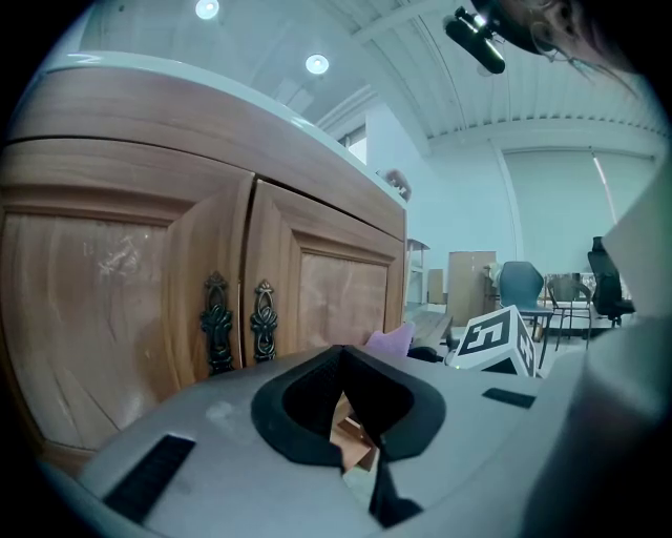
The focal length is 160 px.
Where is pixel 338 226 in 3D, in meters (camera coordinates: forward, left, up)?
(0.170, -0.002, 0.045)

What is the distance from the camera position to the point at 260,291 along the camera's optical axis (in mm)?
110

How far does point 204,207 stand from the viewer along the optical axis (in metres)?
0.082

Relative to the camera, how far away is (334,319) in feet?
0.579

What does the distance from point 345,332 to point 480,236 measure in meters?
2.352

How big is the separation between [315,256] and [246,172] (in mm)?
95

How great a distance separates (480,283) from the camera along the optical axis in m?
1.597

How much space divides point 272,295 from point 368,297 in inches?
5.61

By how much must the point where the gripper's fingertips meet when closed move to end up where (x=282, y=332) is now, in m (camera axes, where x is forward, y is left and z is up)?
(0.015, 0.054, -0.001)

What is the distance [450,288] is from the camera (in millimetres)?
1843

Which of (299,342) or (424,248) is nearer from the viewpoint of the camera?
(299,342)

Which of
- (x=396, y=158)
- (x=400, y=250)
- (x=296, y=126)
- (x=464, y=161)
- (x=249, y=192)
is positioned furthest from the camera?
(x=396, y=158)

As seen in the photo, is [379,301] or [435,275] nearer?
[379,301]

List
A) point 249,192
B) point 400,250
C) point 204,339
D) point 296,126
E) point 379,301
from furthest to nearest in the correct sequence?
point 400,250
point 379,301
point 296,126
point 249,192
point 204,339

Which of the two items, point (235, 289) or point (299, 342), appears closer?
point (235, 289)

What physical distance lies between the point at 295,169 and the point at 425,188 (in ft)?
8.633

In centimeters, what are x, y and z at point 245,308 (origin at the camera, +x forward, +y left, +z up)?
(10.3, 6.6, -2.9)

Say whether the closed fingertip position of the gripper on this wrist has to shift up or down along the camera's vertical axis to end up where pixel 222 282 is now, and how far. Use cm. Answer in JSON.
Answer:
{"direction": "up", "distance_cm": 4.4}

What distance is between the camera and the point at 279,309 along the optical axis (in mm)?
122

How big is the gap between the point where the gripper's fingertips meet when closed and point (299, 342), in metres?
0.057

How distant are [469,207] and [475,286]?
3.426 feet

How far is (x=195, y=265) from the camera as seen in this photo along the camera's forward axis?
0.080 metres

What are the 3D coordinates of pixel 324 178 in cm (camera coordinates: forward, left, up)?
(15.5, 1.3, 9.5)

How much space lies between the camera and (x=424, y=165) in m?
2.071

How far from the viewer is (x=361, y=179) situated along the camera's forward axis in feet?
0.659

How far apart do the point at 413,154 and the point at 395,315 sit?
2.984 metres

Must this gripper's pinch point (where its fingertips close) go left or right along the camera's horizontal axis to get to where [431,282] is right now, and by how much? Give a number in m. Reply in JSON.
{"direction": "right", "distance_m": 1.288}
